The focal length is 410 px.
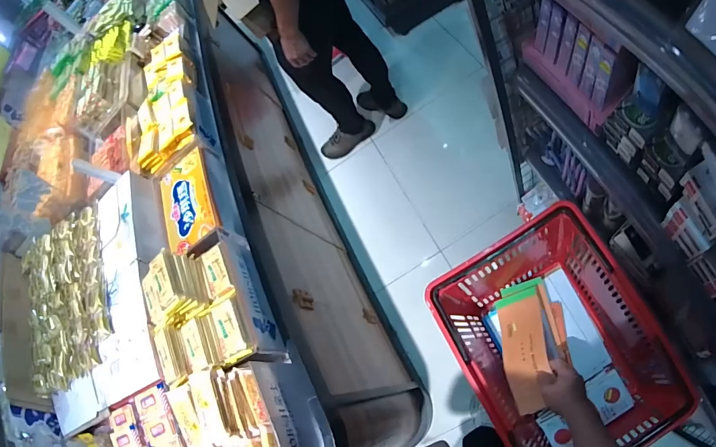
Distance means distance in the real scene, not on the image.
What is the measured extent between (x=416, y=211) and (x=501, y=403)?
104.8cm

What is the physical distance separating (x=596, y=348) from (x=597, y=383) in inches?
3.78

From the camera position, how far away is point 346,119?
5.160ft

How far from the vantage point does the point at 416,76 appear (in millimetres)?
1758

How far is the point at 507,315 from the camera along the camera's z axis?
2.635ft

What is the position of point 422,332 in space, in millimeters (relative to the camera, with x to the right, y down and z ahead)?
(219, 388, 1407)

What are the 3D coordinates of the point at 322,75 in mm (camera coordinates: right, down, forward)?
(-129, -510, 1370)

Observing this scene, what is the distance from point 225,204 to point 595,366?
0.93 m

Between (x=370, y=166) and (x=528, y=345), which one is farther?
(x=370, y=166)

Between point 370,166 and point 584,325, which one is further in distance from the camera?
point 370,166

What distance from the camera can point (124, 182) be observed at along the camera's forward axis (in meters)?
0.94

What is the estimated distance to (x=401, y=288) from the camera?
1.49m

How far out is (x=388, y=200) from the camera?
1.67 meters

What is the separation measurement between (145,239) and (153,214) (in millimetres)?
103

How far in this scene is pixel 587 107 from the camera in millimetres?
559

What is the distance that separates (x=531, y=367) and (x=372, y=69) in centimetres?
124.5

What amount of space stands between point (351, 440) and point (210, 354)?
1.158 ft

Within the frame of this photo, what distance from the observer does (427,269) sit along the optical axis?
1.48 m

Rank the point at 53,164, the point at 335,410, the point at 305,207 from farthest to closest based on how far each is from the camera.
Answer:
the point at 305,207, the point at 53,164, the point at 335,410

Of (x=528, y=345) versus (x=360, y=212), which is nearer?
(x=528, y=345)

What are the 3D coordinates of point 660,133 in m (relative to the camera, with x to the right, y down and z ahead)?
(0.405, -0.109, 0.435)

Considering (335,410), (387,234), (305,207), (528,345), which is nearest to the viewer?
(528,345)

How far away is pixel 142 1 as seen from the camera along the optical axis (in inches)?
58.94
